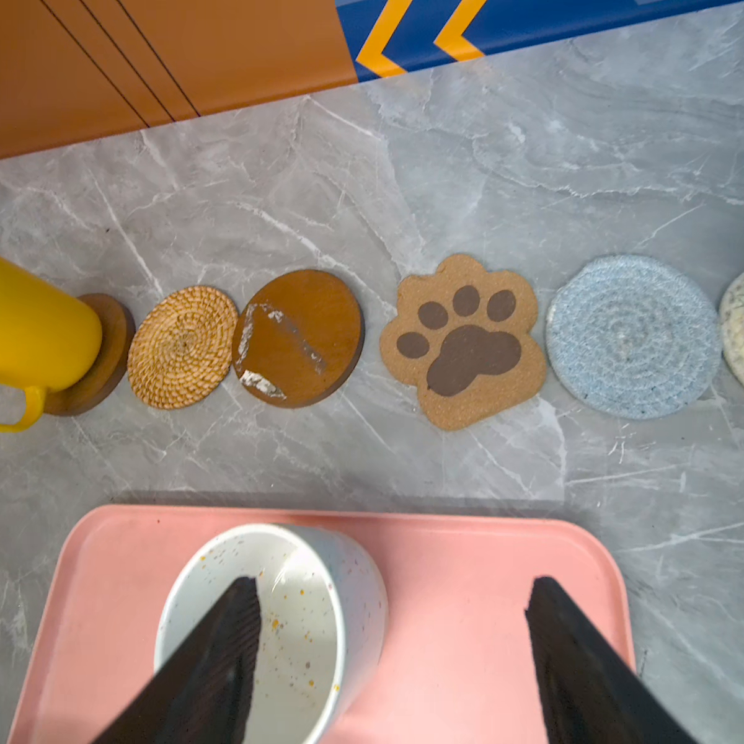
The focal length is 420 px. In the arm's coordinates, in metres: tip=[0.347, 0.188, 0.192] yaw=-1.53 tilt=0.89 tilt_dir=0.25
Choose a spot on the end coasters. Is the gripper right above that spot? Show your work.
End coasters: pixel (633, 335)
Where the gripper would land: (468, 565)
Error right in the image ≈ 0.117 m
Error up in the image ≈ 0.129 m
Image right, in the arm's axes = (cos(yaw), sin(yaw)) = (cos(-1.53), sin(-1.53)) = (0.041, -0.999)
Image up, in the arm's axes = (-sin(yaw), cos(yaw)) = (0.999, 0.041)
Move = error right · image right + error up · image up = 0.117 · (0.041, -0.999) + 0.129 · (0.999, 0.041) = (0.134, -0.112) m
Goal = tip + move = (0.347, 0.188) + (0.134, -0.112) = (0.481, 0.076) m
Length of the move = √(0.134² + (-0.112)²) = 0.175 m
Lined up (within 0.02 m)? 0.175 ≥ 0.02, so no
